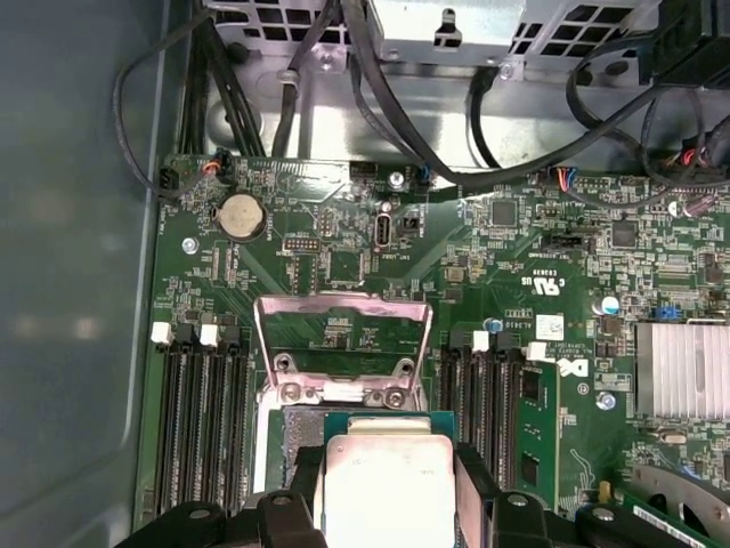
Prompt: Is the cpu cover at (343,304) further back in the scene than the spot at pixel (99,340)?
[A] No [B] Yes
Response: B

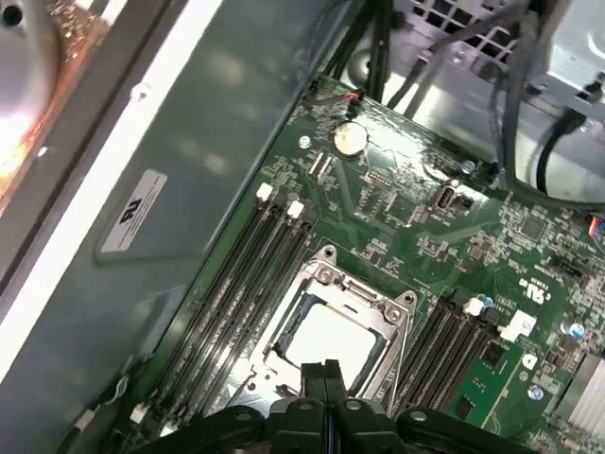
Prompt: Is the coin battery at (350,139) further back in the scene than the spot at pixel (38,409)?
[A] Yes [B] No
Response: A

